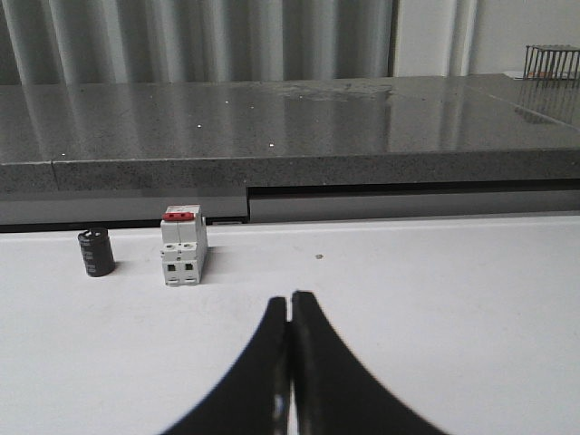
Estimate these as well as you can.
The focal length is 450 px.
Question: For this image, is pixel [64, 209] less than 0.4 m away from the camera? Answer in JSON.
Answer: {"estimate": false}

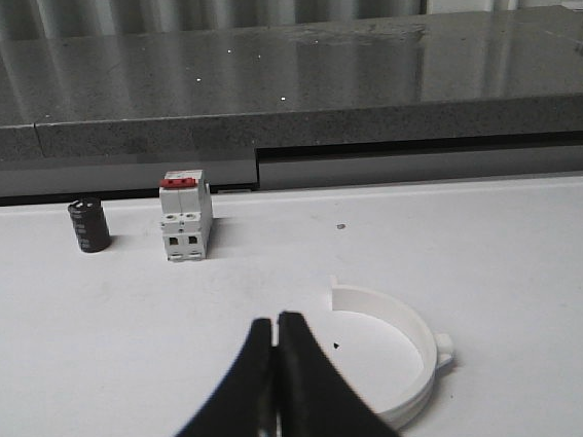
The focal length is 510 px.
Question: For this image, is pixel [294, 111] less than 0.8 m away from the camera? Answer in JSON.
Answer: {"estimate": true}

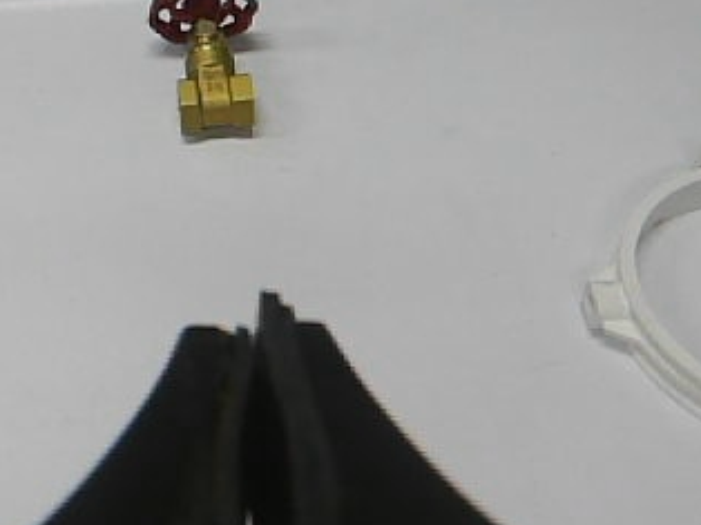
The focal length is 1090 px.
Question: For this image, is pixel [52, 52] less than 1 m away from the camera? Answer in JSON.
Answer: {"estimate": true}

